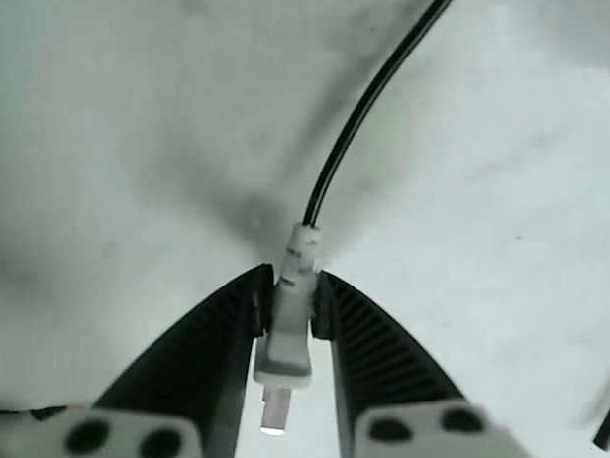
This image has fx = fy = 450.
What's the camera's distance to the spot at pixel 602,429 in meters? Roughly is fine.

0.15

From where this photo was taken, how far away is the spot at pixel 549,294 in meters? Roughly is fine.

0.13

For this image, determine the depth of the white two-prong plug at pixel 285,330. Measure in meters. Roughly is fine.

0.12

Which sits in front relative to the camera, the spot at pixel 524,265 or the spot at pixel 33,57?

spot at pixel 33,57

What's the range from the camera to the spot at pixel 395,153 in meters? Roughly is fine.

0.11

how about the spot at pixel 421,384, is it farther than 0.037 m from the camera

yep

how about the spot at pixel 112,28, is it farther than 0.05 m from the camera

yep

